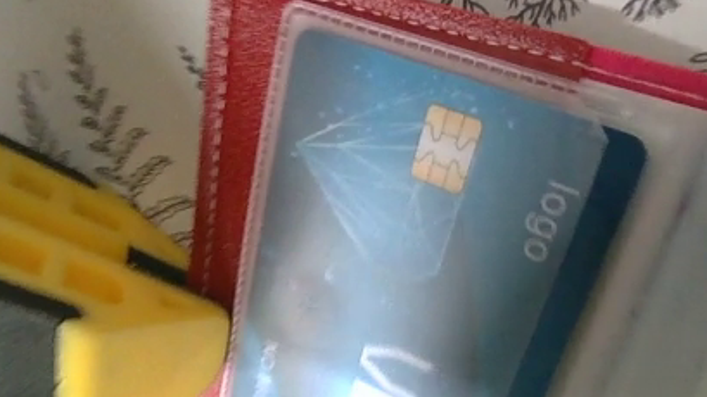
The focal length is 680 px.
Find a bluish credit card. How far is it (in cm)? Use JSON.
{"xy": [439, 207], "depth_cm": 9.9}
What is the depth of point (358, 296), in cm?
11.1
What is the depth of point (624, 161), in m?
0.086
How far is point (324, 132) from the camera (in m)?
0.105
